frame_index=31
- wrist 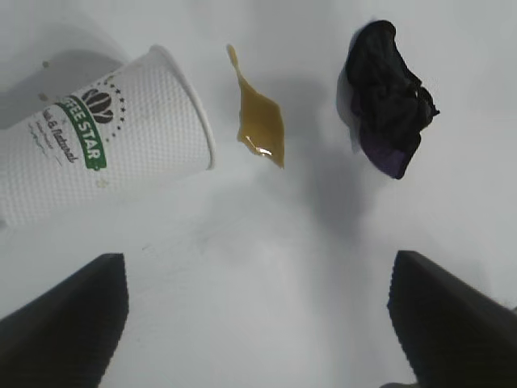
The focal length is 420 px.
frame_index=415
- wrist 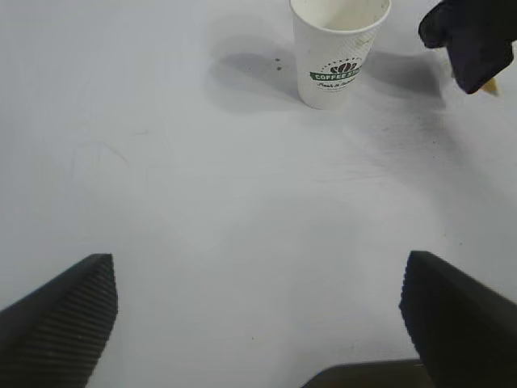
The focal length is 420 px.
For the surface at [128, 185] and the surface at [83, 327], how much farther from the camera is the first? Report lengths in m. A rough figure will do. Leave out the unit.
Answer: 0.30
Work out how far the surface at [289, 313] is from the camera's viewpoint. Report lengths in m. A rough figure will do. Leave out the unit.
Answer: 0.35
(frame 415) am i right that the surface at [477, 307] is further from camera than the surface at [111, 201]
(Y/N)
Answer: N
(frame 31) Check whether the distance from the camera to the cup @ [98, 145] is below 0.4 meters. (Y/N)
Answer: Y
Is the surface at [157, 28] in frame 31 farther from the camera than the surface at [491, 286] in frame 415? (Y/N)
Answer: N
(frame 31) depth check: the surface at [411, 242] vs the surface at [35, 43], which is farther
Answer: surface at [411, 242]
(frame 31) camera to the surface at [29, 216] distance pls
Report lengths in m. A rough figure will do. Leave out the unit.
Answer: 0.22
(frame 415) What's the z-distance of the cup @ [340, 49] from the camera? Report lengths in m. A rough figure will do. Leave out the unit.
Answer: 0.35
